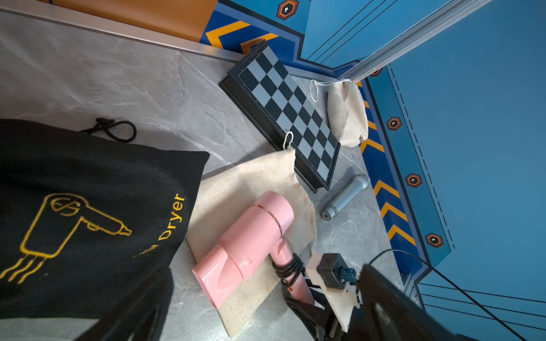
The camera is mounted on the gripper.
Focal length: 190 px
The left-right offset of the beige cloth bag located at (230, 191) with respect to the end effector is 63 mm left.
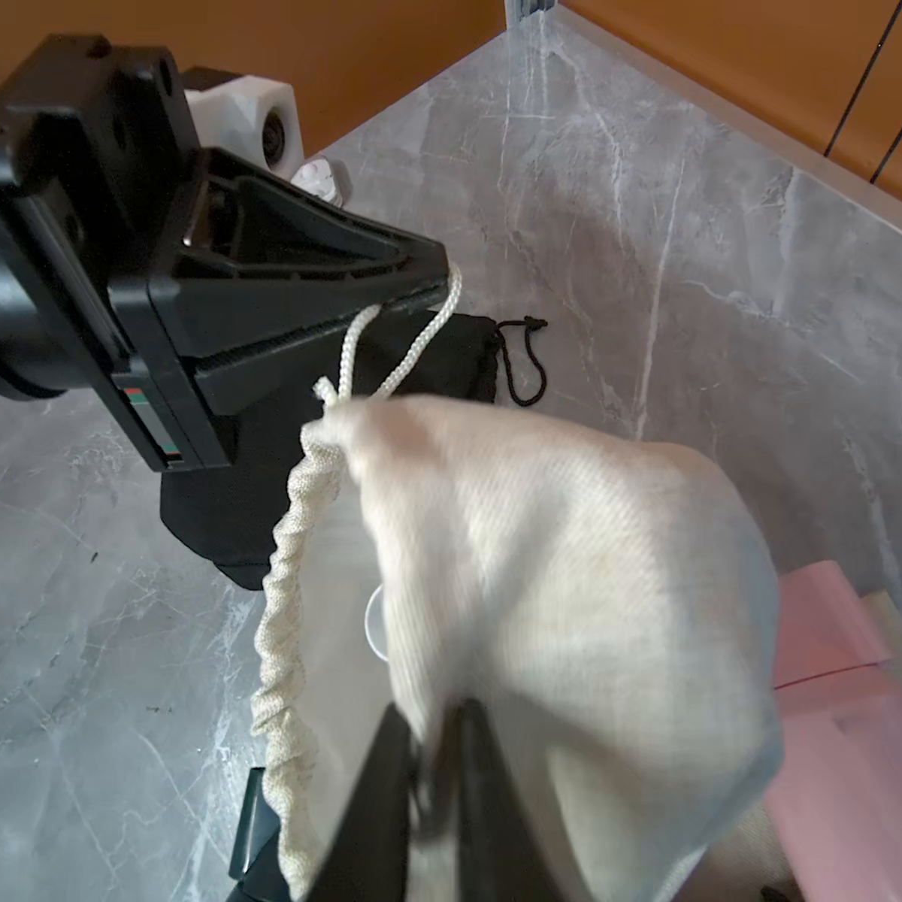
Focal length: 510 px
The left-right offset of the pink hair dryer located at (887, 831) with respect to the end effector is 145 mm right.
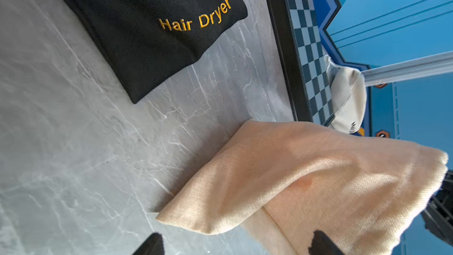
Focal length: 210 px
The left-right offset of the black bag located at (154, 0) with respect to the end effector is 77 mm left.
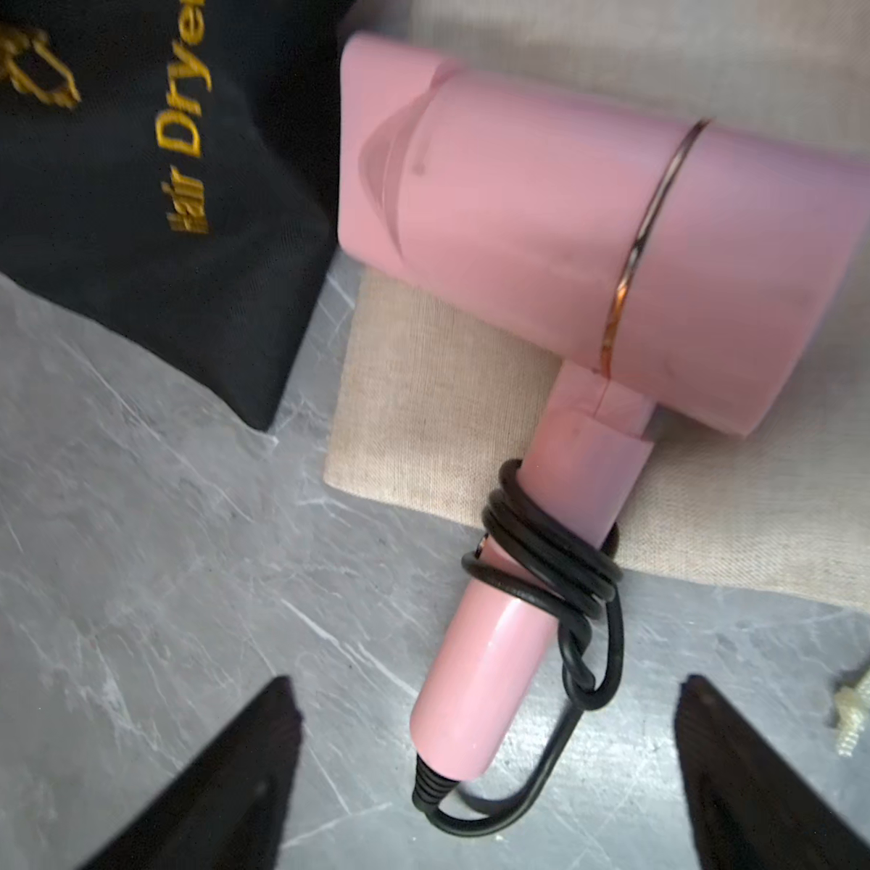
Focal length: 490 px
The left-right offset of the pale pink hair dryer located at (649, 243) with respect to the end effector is 36 mm right.
